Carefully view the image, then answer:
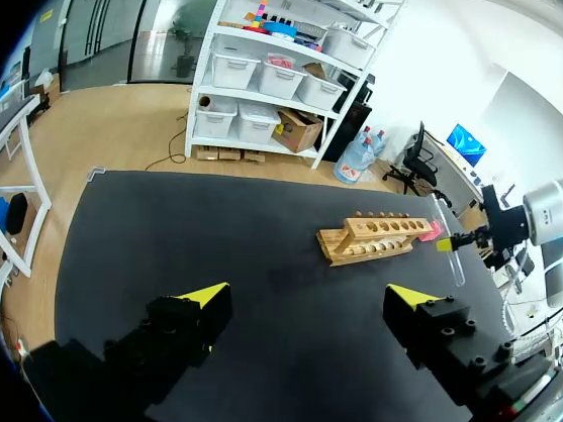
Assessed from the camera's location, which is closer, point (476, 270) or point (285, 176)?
point (476, 270)

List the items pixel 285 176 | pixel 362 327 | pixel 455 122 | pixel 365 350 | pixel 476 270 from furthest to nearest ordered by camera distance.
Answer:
pixel 455 122 → pixel 285 176 → pixel 476 270 → pixel 362 327 → pixel 365 350

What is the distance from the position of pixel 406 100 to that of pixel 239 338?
2702mm

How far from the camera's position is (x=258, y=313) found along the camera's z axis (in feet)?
0.832

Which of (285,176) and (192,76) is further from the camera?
(192,76)

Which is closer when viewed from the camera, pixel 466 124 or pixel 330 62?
pixel 330 62

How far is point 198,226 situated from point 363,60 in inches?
59.68

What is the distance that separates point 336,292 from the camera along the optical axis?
310 millimetres

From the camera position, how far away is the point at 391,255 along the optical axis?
406 millimetres

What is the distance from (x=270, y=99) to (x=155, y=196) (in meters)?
1.229

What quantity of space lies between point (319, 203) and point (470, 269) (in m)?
0.584

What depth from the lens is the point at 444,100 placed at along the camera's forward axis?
6.247ft

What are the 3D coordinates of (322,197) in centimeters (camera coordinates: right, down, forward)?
(9.1, -3.0, 46.2)

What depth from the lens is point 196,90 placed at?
114.1 centimetres

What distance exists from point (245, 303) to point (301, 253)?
0.420ft

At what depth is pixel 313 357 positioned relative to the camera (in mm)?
230

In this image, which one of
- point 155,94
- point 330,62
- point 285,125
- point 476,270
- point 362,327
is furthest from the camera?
point 155,94

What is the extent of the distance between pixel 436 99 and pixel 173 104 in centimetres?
316.7

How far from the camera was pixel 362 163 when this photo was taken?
1.755 meters

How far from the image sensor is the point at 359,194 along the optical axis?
0.520 meters

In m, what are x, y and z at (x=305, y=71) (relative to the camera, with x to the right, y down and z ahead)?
(0.149, -1.028, 1.316)

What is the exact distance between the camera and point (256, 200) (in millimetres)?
387

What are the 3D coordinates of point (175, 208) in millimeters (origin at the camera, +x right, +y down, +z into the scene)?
(-173, -4, 315)
